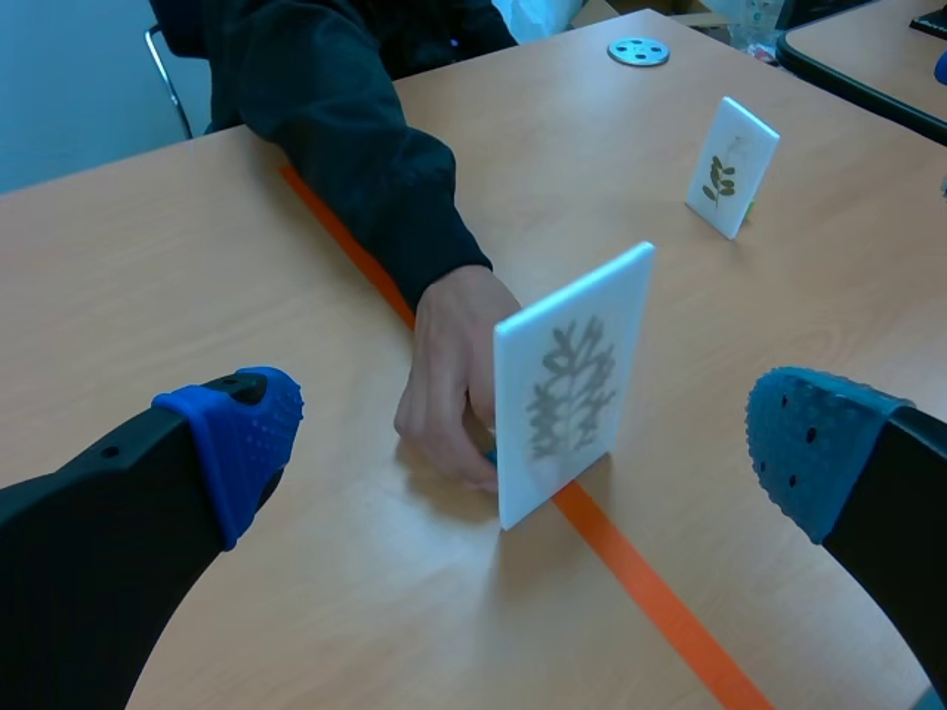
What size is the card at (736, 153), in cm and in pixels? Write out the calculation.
Physical span ≈ 8.6 cm
Edge pixels: (706, 220), (753, 116)
Span in pixels = √((753 − 706)² + (220 − 116)²) = 114 px
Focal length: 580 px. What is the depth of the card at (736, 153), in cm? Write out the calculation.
Depth = focal length × physical span / span in pixels = 580 × 8.6 / 114 = 43.8 cm
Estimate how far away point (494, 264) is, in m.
0.45
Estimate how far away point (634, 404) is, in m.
0.38
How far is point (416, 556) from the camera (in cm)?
31.6
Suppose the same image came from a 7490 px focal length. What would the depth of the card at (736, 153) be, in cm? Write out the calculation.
Depth = focal length × physical span / span in pixels = 7490 × 8.6 / 114 = 565.0 cm
